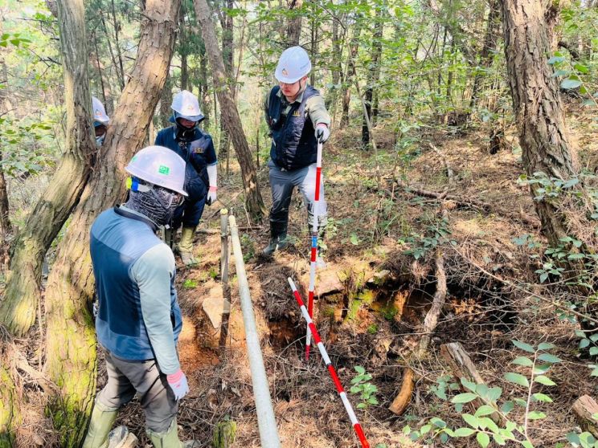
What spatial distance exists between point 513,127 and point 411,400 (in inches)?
266

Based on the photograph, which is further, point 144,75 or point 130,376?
point 144,75

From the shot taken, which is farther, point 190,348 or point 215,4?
point 215,4

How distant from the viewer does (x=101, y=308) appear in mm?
2276

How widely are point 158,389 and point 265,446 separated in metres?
1.29

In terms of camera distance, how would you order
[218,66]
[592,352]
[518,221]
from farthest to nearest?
1. [218,66]
2. [518,221]
3. [592,352]

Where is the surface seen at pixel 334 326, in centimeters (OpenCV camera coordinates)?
(44, 126, 435)

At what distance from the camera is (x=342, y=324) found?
4399 millimetres

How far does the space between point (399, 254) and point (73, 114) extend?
3773mm

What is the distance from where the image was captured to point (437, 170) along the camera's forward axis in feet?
23.2

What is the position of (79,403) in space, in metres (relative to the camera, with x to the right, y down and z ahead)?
(-1.68, 1.37, 2.71)

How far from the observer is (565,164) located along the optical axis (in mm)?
3120

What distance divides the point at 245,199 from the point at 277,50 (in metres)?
2.52

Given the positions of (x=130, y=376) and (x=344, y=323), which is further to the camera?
(x=344, y=323)

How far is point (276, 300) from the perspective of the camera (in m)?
4.16

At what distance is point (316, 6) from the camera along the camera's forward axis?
15.6 ft

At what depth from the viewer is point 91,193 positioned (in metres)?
3.07

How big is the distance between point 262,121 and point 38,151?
32.6 ft

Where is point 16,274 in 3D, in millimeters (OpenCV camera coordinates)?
(-2461, 438, 3082)

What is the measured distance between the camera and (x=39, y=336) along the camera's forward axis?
294cm

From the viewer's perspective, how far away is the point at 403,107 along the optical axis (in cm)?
532

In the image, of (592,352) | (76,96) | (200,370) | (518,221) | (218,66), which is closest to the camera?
(592,352)

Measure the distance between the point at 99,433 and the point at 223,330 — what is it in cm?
152
